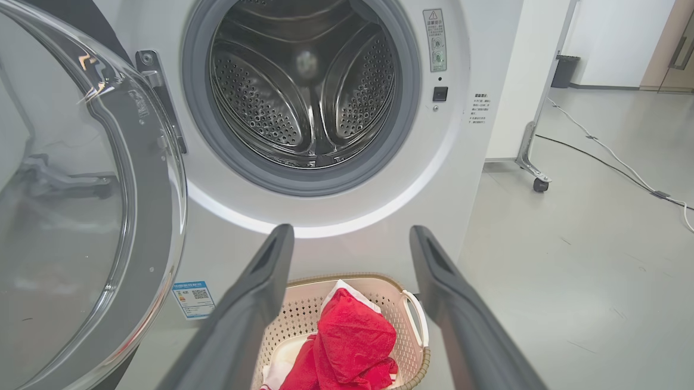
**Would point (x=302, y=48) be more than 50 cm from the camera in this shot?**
yes

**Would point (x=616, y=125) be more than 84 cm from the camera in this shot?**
yes

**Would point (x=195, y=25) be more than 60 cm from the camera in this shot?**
no

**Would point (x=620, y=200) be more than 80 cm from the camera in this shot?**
yes

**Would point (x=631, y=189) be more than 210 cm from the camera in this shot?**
no

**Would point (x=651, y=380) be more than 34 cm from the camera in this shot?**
yes

